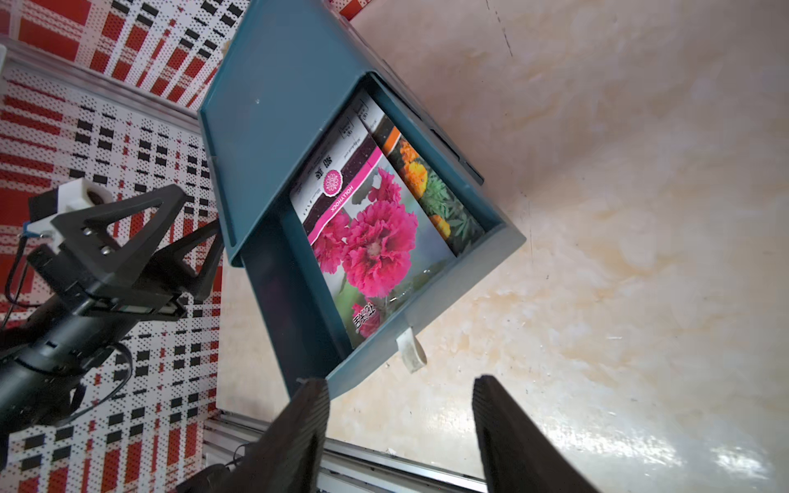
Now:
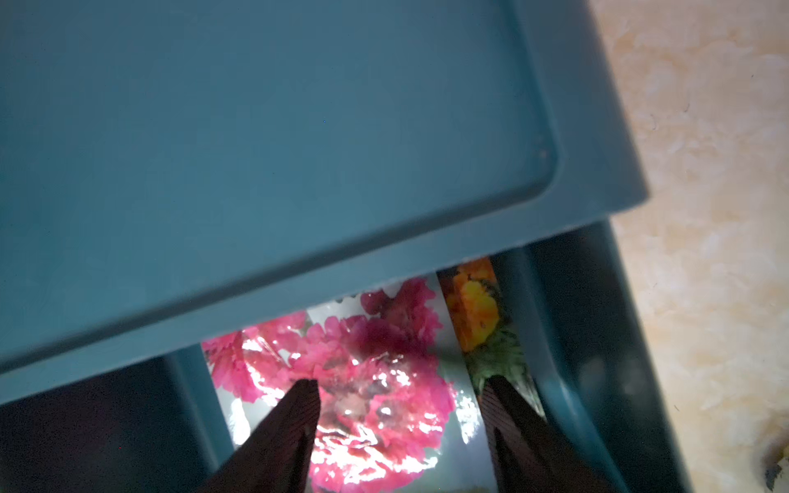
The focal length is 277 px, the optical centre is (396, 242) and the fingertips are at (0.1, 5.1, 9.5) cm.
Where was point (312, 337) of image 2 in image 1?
[353, 225]
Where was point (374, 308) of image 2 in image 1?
[373, 197]
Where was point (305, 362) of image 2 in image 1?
[352, 238]
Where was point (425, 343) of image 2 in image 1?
[397, 200]
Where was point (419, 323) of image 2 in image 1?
[392, 192]
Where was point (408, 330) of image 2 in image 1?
[388, 199]
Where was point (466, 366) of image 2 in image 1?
[420, 204]
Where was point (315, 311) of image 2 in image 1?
[351, 213]
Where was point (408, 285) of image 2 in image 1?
[383, 178]
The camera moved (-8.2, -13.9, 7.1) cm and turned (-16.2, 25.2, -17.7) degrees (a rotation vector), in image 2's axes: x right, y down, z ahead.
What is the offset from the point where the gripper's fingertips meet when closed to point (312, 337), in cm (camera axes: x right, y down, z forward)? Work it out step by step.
In image 1: (353, 225)
Lens distortion: small
Without the rotation = (353, 225) rotated by (16.2, -25.2, 17.7) degrees = (225, 92)
Disparity in y = 92 - 337 = -245 px
Pixels from centre = 92 - 242 = -150 px
Depth = (focal length * move down - pixels from centre * move ahead) / disparity = (277 * (-13.9) - (-150) * 7.1) / (-245) = (-3850.3 - (-1065)) / (-245) = -2785.3 / (-245) = 11.4 cm
Right of the camera: about -3.4 cm
Down from the camera: about 3.7 cm
From the fingertips = (right, down, depth) - fingertips = (-3.4, 3.7, 11.4) - (0.1, 5.1, 9.5) = (-3.5, -1.4, 1.9) cm
Is that point where the fingertips would close? no
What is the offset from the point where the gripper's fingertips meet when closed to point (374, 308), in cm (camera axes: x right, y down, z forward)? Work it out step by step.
In image 1: (373, 197)
Lens distortion: small
Without the rotation = (373, 197) rotated by (16.2, -25.2, 17.7) degrees = (262, 69)
Disparity in y = 69 - 308 = -239 px
Pixels from centre = 69 - 242 = -173 px
Depth = (focal length * move down - pixels from centre * move ahead) / disparity = (277 * (-13.9) - (-173) * 7.1) / (-239) = (-3850.3 - (-1228.3)) / (-239) = -2622 / (-239) = 11.0 cm
Right of the camera: about -0.8 cm
Down from the camera: about 2.4 cm
From the fingertips = (right, down, depth) - fingertips = (-0.8, 2.4, 11.0) - (0.1, 5.1, 9.5) = (-0.9, -2.7, 1.5) cm
Is that point where the fingertips would close? no
